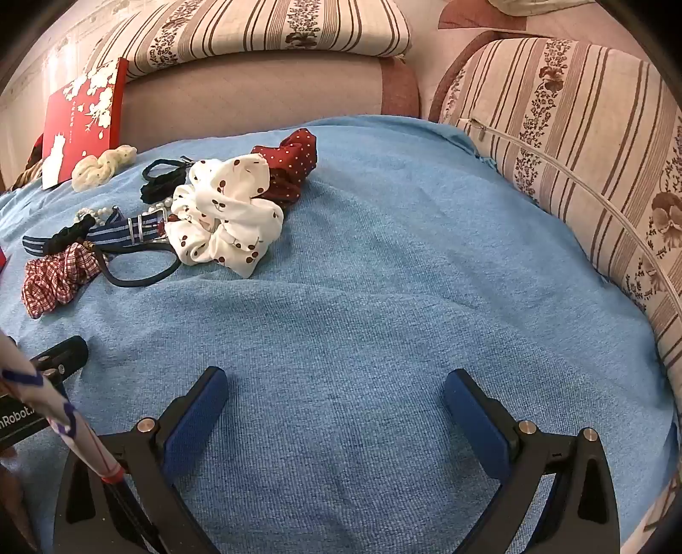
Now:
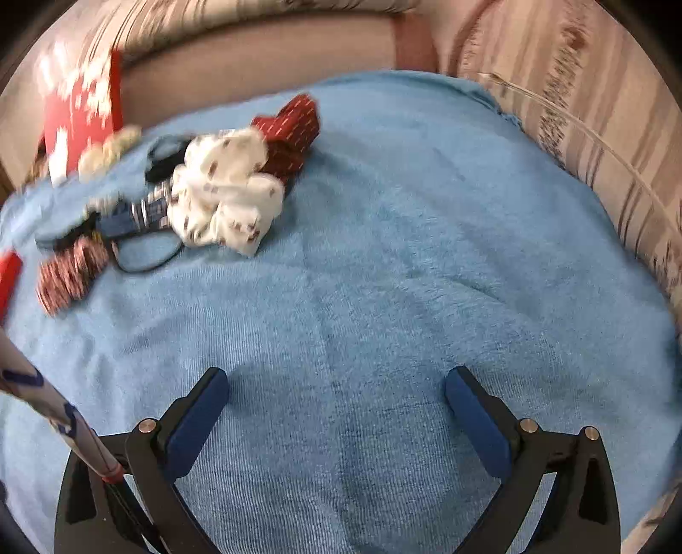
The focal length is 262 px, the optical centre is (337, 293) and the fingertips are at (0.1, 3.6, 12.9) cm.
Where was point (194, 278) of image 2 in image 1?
[189, 292]
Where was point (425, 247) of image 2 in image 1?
[414, 272]
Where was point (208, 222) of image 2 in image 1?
[207, 241]
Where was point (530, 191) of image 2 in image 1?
[507, 225]
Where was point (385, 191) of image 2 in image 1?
[376, 222]
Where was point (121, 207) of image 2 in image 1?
[115, 218]
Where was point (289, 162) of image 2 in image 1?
[286, 191]
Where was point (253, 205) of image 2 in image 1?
[256, 225]
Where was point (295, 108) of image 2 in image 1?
[296, 140]
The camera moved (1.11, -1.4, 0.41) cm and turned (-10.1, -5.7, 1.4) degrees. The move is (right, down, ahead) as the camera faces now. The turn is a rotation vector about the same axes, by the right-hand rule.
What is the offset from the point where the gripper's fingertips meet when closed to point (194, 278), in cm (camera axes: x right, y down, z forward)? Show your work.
Match in image 1: (189, 292)
Lens distortion: too large to triangulate
Depth ≈ 13.6 cm
Right of the camera ≈ -8.3 cm
Down from the camera ≈ -0.9 cm
From the fingertips = (right, down, depth) − fingertips = (-8.3, -0.9, 13.6) − (0.1, 3.6, 12.9) = (-8.4, -4.5, 0.7) cm
Is that point where the fingertips would close? no
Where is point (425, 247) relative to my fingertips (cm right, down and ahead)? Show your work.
Match in image 1: (414, 272)
Lens distortion: too large to triangulate
Depth ≈ 13.7 cm
Right of the camera ≈ 4.9 cm
Down from the camera ≈ -2.5 cm
From the fingertips = (right, down, depth) − fingertips = (4.9, -2.5, 13.7) − (0.1, 3.6, 12.9) = (4.8, -6.1, 0.8) cm
Is that point where the fingertips would close? no
